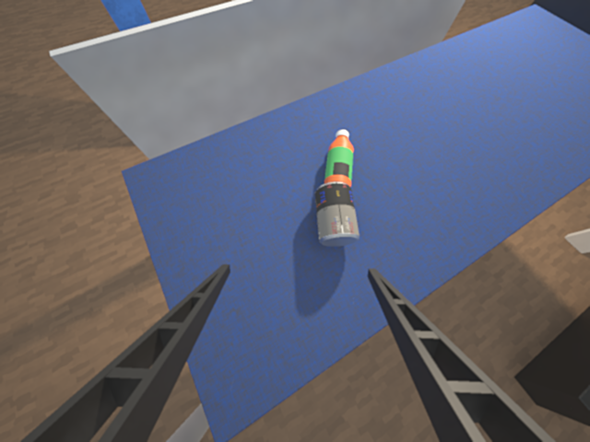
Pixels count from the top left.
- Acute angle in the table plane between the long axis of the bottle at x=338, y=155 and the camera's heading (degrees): 6
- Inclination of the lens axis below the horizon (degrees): 68
